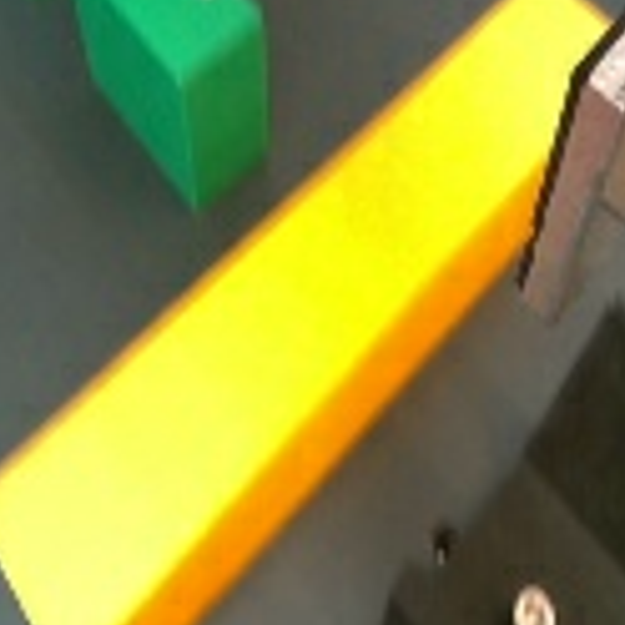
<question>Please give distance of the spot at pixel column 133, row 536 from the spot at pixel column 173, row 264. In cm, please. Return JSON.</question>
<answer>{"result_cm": 8.6}</answer>
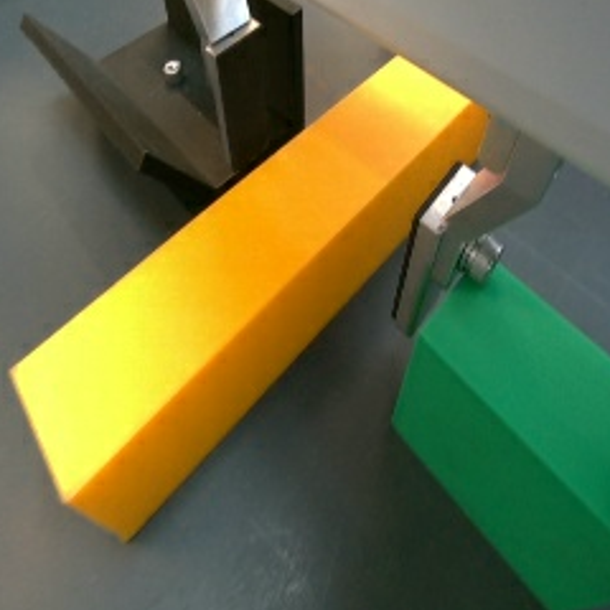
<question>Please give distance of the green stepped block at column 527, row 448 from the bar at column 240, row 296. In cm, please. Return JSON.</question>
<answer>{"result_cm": 8.0}</answer>
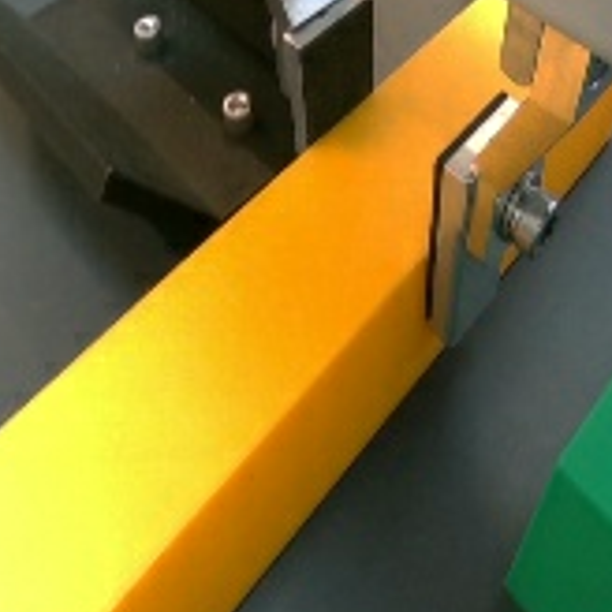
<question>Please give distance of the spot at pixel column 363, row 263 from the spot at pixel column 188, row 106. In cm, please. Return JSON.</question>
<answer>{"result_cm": 10.7}</answer>
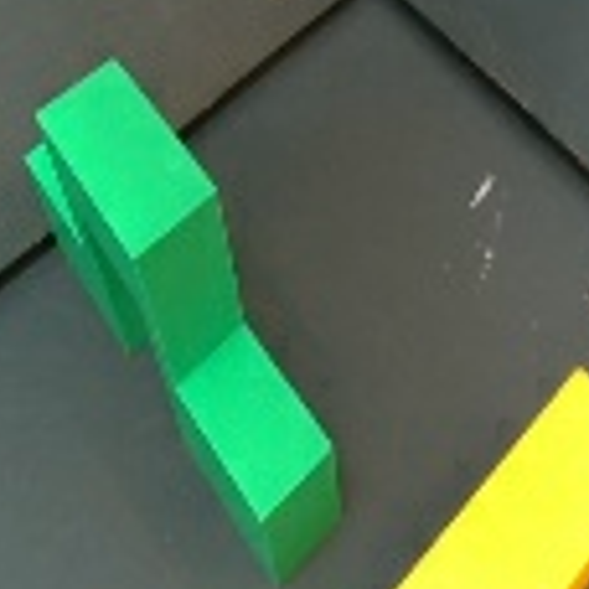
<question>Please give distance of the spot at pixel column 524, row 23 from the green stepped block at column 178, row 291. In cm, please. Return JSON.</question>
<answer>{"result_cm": 20.1}</answer>
